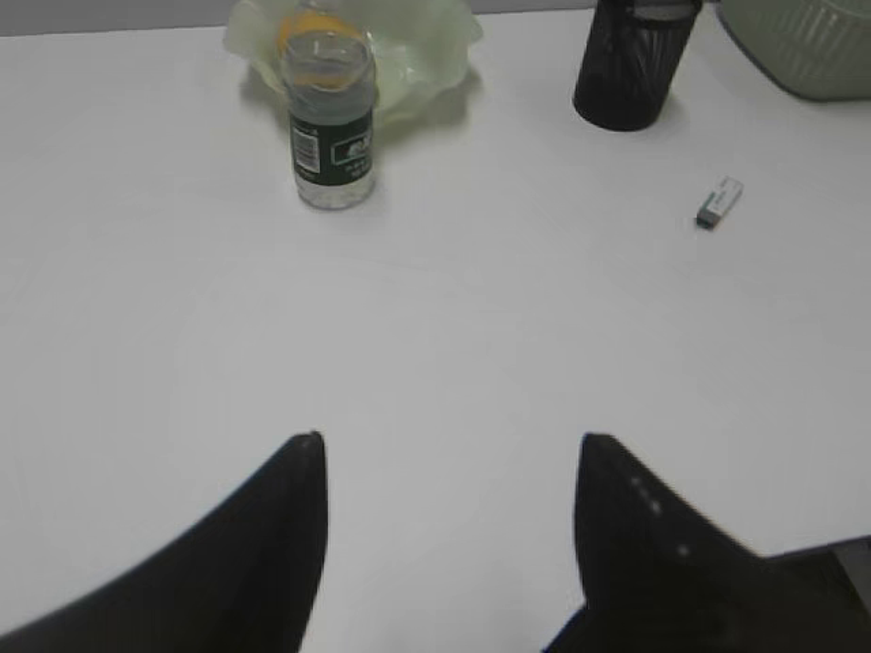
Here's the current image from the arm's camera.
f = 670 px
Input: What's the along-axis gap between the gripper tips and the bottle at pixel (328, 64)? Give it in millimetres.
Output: approximately 344 mm
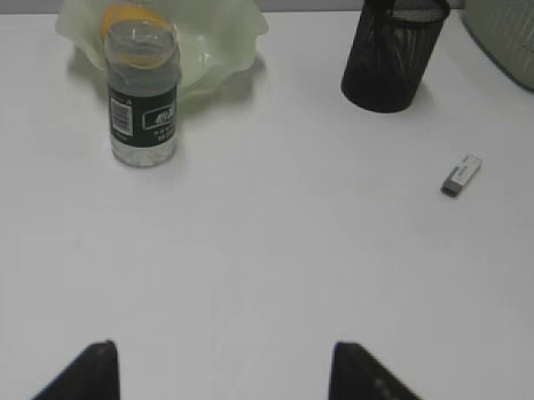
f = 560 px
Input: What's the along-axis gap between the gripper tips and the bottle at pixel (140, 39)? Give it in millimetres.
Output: approximately 360 mm
